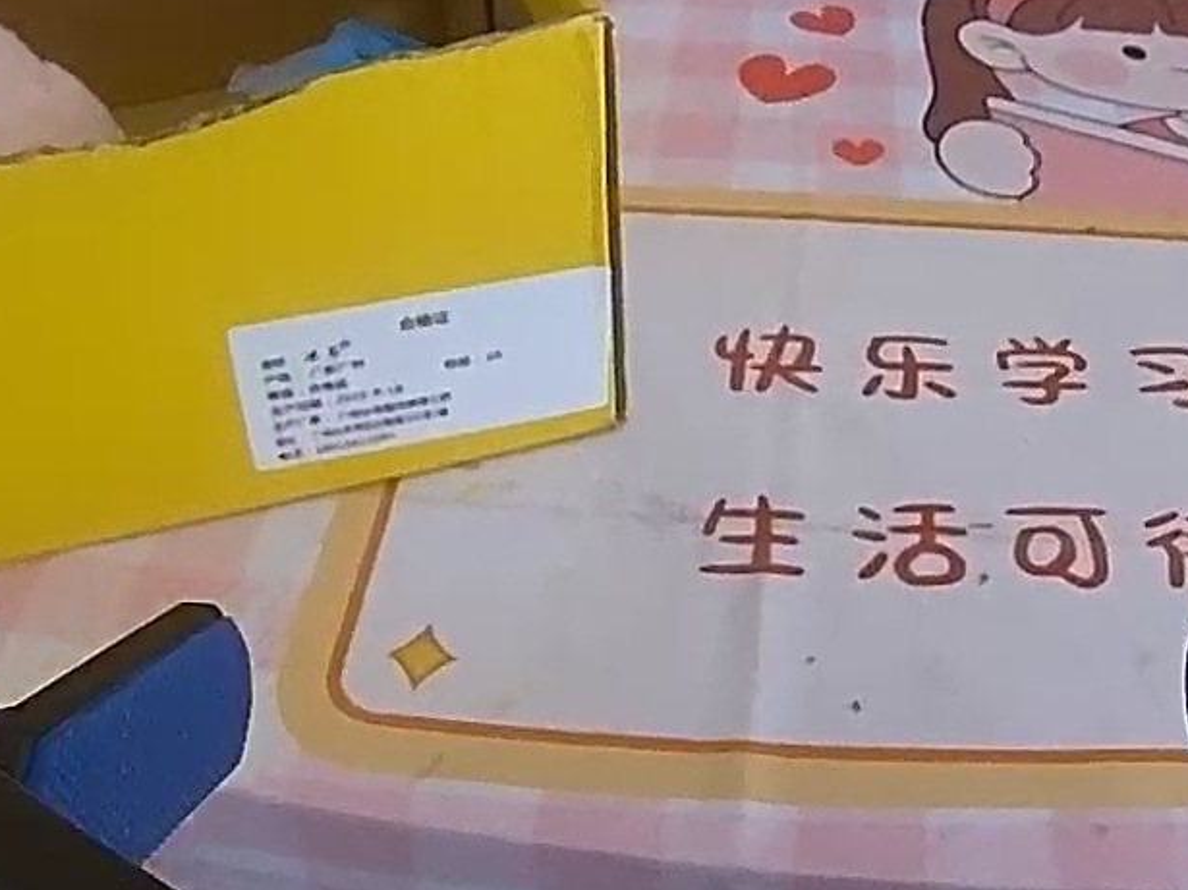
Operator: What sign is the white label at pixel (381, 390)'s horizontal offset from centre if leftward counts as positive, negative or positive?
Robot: Positive
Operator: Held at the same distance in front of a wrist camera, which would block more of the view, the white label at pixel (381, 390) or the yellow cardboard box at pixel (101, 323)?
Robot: The yellow cardboard box
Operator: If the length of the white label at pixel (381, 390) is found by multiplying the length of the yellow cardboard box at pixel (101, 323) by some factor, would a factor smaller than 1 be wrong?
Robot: No
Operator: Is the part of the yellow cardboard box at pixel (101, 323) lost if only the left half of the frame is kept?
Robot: No
